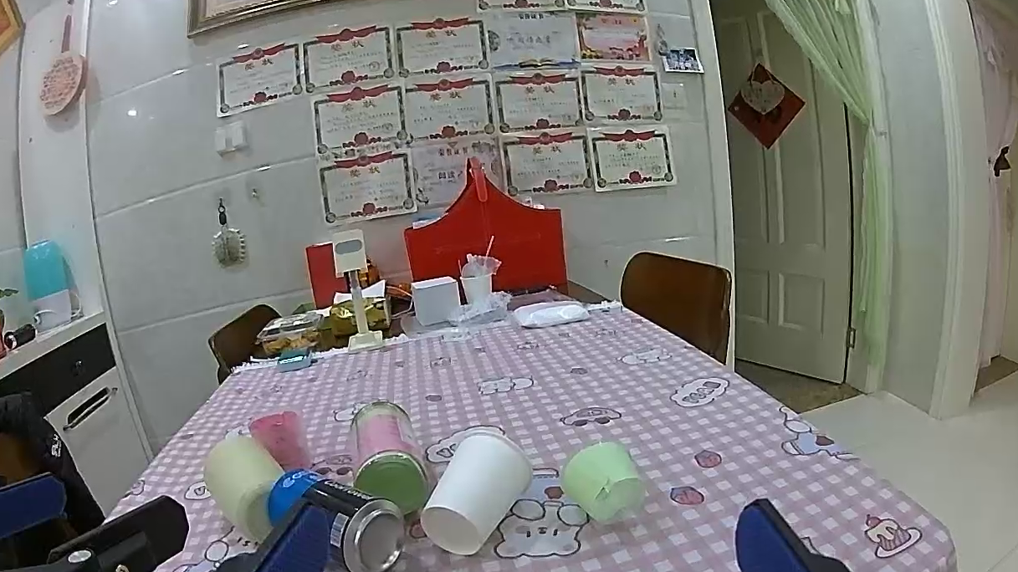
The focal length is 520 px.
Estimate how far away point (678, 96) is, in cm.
152.2
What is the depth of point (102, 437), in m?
1.17
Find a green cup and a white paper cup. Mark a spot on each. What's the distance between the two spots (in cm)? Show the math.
Green cup: at (605, 482), depth ≈ 38.7 cm
White paper cup: at (477, 493), depth ≈ 38.8 cm
Gap in the image plane ≈ 9.9 cm
Depth gap = 38.8 - 38.7 = 0.1 cm
Straight-line distance = sqrt(gap in the image plane^2 + depth gap^2) = sqrt(9.9^2 + 0.1^2) = 9.9 cm
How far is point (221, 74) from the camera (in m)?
1.19
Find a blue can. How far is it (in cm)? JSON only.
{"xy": [341, 518], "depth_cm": 34.8}
